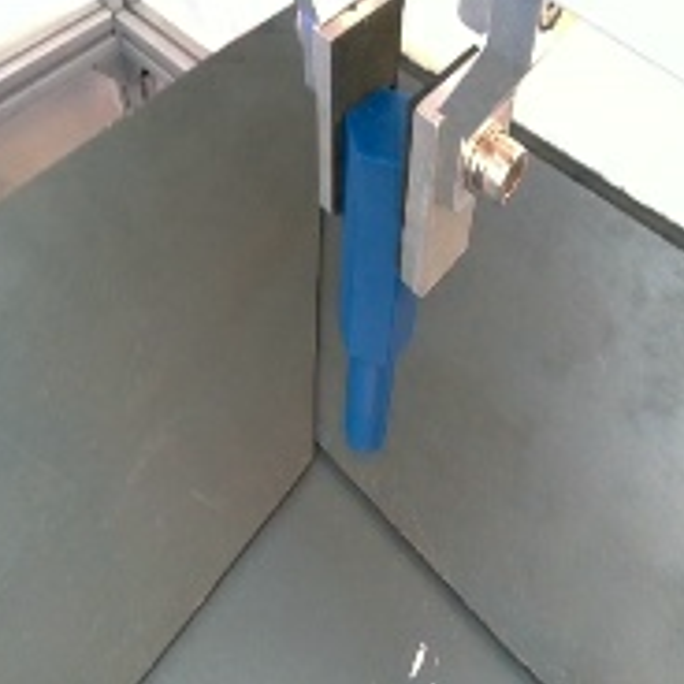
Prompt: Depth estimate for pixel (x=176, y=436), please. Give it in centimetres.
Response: around 35.2 cm

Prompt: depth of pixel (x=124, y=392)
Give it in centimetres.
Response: around 33.4 cm

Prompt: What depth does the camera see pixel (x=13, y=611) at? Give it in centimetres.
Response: around 30.1 cm

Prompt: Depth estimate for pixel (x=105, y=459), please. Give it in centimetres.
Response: around 32.8 cm

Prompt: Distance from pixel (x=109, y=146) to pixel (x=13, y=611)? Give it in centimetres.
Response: around 19.3 cm

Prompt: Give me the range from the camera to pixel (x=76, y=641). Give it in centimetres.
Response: around 31.8 cm

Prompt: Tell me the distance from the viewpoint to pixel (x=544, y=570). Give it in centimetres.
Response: around 33.8 cm

